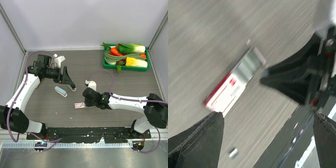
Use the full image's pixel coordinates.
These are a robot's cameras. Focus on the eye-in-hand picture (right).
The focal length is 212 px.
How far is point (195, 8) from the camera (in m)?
0.316
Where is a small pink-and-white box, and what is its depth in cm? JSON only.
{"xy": [234, 78], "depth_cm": 35.9}
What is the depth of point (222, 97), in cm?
34.8
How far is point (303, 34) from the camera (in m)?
0.477
